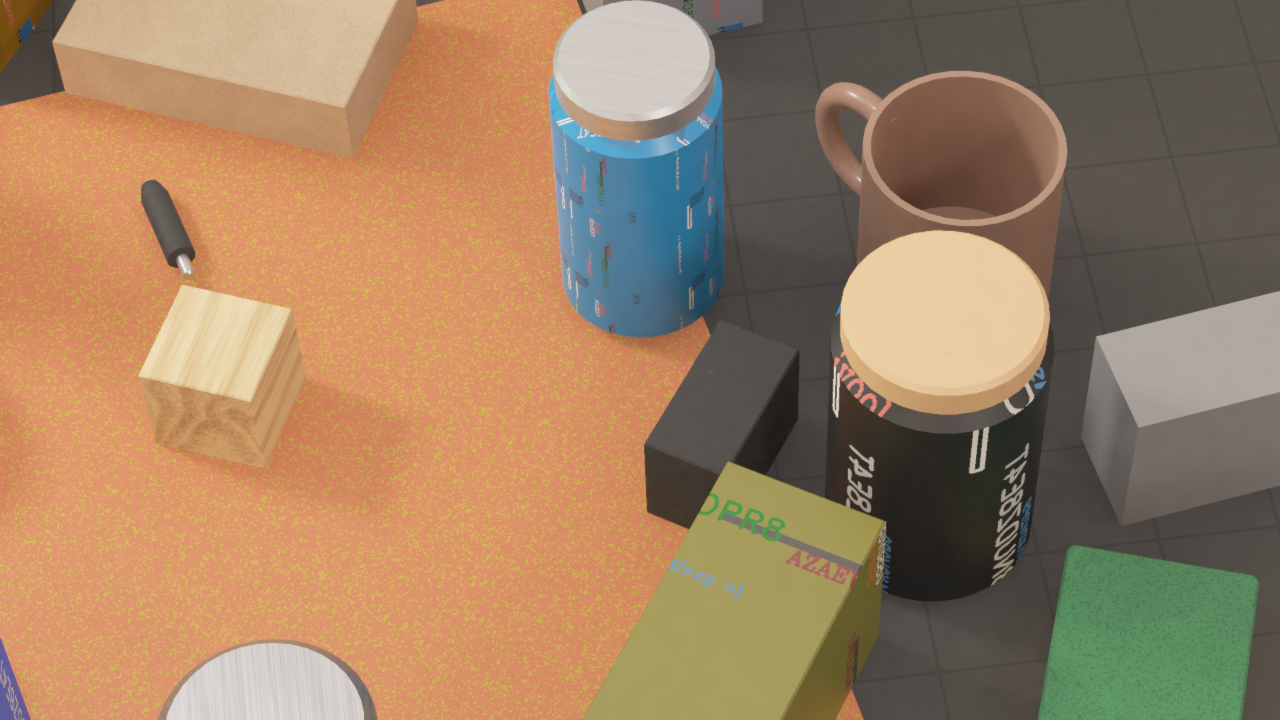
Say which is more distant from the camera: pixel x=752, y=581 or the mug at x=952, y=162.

The mug at x=952, y=162

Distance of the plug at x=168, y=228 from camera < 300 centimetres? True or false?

True

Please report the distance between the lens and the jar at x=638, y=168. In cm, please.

About 115.6 centimetres

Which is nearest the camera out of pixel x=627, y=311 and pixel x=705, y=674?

Pixel x=705, y=674

